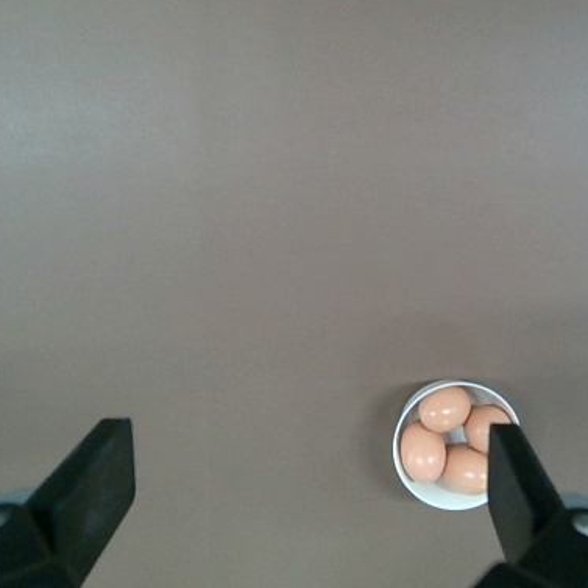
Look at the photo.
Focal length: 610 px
Prompt: Does the right half of the photo contain less or more of the egg @ <423, 448> than the left half?
Response: more

Prompt: Measuring x from the photo's centre, increasing to the left, is the round white bowl @ <437, 495>'s horizontal error positive or negative?
Response: negative

